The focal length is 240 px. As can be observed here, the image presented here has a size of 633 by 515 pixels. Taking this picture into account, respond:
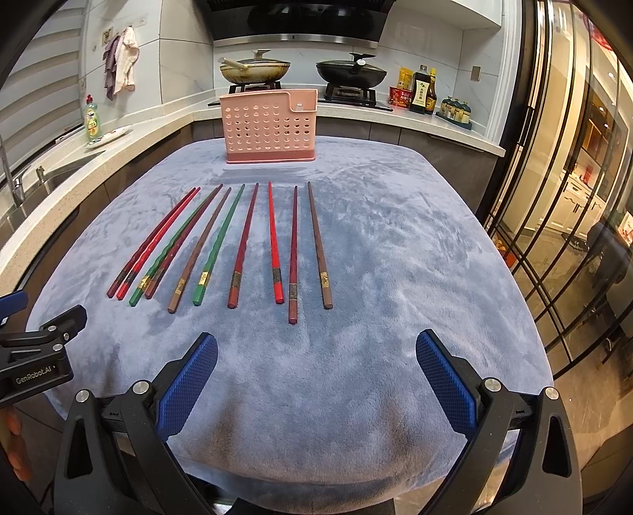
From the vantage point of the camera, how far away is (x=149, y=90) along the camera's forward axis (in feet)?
1.965

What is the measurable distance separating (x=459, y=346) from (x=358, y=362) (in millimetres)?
97

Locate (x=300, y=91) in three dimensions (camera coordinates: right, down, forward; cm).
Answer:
(-3.6, -34.9, 40.1)

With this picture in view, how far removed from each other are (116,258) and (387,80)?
4.919 feet

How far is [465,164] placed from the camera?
871mm

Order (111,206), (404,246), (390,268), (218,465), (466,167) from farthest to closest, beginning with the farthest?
(466,167), (111,206), (404,246), (390,268), (218,465)

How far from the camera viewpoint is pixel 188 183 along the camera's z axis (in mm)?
385

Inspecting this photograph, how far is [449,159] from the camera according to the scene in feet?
2.818

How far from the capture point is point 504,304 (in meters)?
0.220

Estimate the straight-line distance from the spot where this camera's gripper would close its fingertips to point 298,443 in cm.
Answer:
8.2

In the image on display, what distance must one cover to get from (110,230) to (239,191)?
8.98 inches

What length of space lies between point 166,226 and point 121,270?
0.091m

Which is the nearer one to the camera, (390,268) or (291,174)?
(390,268)

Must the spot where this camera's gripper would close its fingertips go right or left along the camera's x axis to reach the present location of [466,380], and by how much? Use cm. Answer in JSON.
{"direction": "right", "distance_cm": 5.3}

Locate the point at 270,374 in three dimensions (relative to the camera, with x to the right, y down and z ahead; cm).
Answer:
(-3.6, 8.0, 16.7)

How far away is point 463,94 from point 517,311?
142.4 centimetres

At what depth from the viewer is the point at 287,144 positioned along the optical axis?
1.419ft

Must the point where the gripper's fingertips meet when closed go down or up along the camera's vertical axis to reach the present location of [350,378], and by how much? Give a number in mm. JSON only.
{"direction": "down", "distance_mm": 47}

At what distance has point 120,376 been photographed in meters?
0.144

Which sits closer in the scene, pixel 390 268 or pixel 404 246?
pixel 390 268

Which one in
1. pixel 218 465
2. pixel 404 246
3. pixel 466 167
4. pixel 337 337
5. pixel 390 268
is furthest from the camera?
pixel 466 167

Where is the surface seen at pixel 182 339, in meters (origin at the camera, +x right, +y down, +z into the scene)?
(-0.116, 0.063, 0.180)

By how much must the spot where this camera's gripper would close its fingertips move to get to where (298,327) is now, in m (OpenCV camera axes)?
(-0.017, 0.014, 0.070)

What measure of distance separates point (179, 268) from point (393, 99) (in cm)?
130.3

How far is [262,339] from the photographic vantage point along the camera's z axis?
7.42 inches

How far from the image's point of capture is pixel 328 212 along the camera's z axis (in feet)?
1.054
